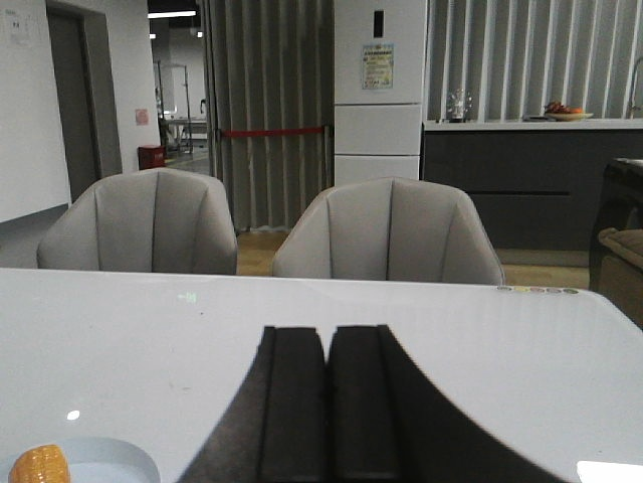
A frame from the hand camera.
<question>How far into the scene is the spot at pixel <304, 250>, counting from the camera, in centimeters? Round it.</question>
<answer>About 108 cm</answer>
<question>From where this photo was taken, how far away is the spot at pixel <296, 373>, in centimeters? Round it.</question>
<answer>About 9 cm</answer>
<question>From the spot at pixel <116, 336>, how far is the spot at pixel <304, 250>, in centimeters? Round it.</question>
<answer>About 45 cm</answer>
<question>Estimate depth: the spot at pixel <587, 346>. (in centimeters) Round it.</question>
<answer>About 69 cm</answer>
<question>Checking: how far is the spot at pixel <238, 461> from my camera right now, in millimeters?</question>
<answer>About 69 mm</answer>
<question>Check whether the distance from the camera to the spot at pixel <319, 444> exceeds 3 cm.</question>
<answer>Yep</answer>
